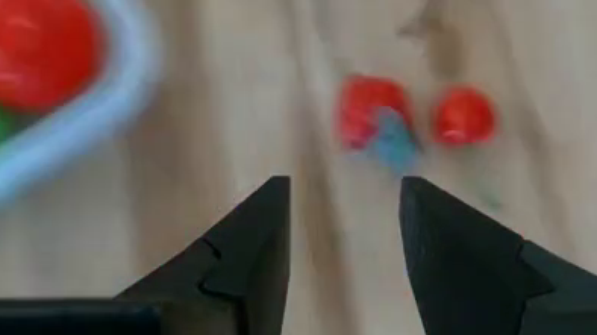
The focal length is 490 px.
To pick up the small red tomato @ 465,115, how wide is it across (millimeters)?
~26 mm
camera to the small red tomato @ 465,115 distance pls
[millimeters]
~206 mm
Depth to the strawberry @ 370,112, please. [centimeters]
~20.0 cm
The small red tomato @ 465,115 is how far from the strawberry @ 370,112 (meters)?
~0.041 m
